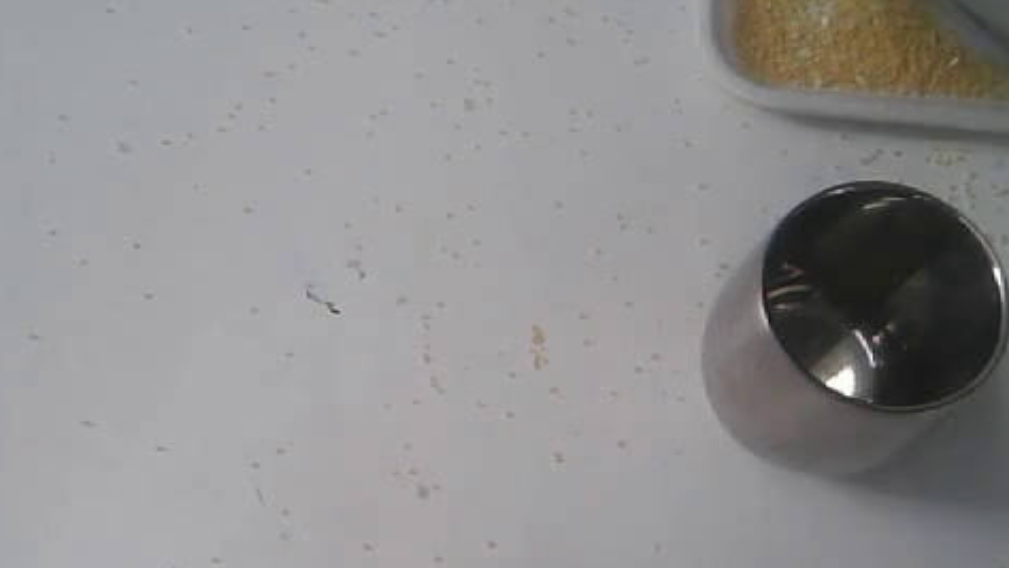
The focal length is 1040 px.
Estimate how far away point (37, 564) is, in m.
0.320
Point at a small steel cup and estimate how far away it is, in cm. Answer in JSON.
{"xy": [861, 322], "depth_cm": 33.6}
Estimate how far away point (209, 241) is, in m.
0.356
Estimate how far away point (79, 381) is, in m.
0.339
